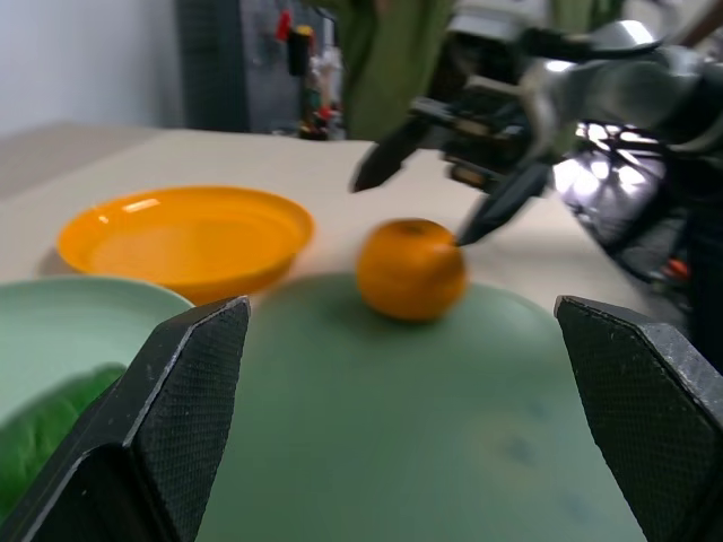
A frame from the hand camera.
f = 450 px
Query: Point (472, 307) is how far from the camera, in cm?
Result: I'd say 31 centimeters.
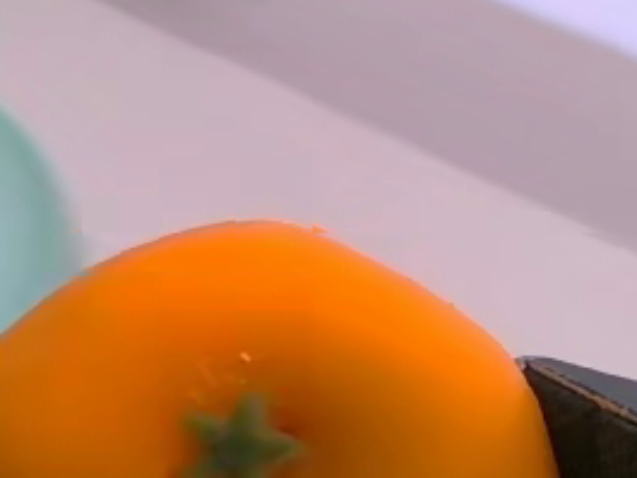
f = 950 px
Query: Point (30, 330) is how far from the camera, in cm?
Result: I'd say 9 centimeters.
